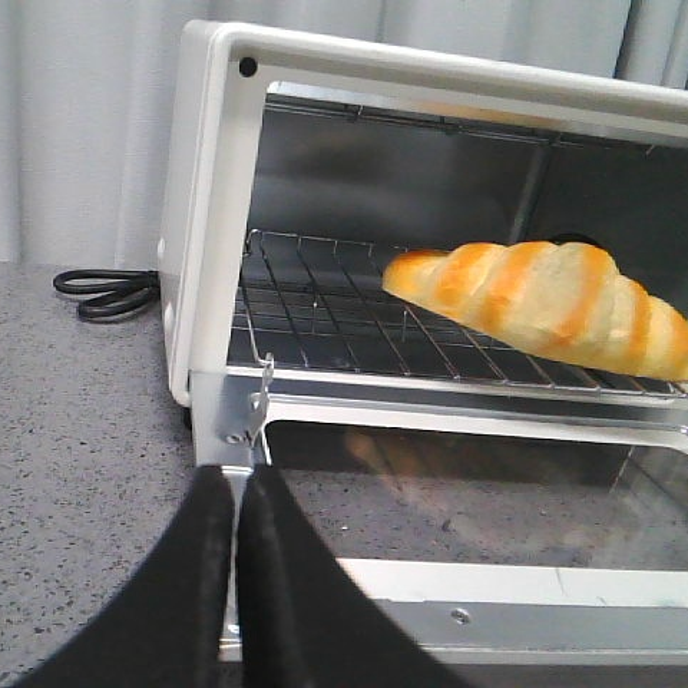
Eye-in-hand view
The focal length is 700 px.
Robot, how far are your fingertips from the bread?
25.7 centimeters.
